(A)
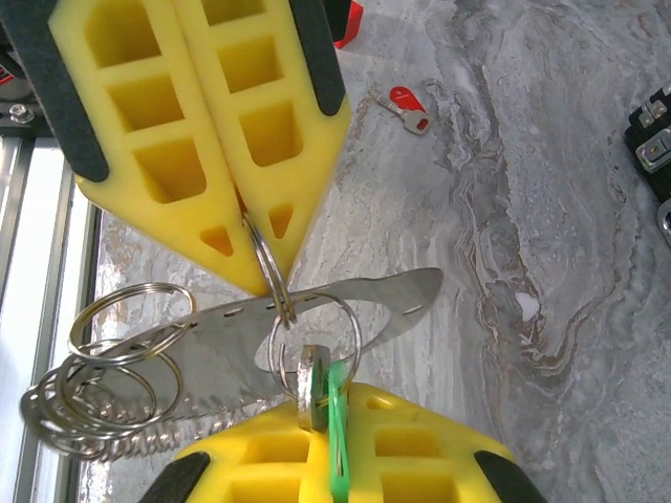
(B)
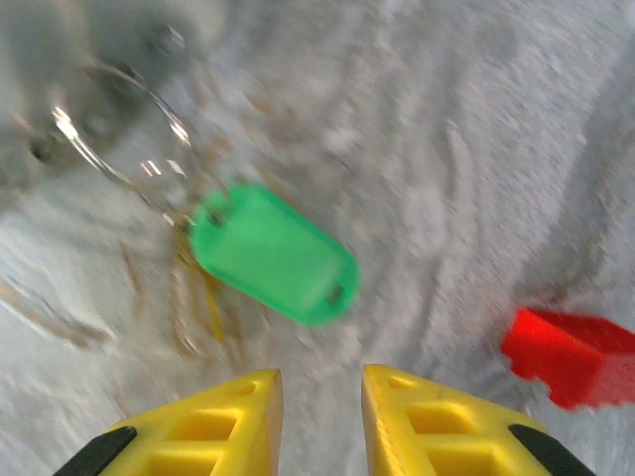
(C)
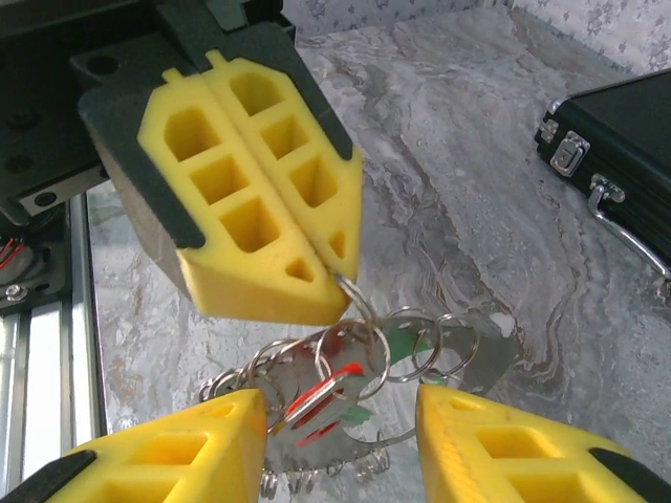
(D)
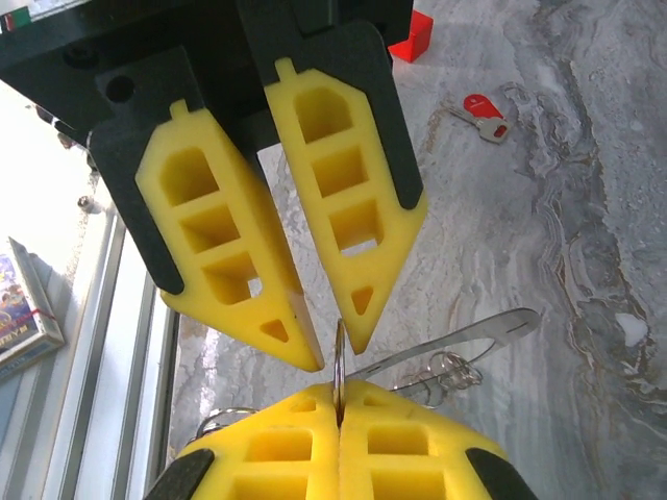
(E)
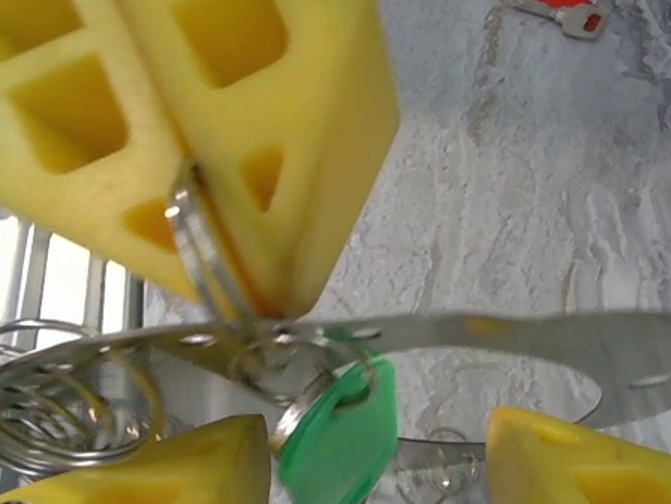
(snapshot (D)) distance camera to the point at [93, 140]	84mm.
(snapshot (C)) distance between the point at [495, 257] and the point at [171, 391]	282mm.
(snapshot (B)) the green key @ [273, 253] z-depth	88mm.
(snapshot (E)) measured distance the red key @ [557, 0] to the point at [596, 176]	120mm.
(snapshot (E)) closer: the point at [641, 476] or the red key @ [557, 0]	The point at [641, 476].
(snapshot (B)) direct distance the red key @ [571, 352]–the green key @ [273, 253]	107mm.
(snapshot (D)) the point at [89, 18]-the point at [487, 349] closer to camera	The point at [89, 18].
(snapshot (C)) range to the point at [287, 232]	92mm.
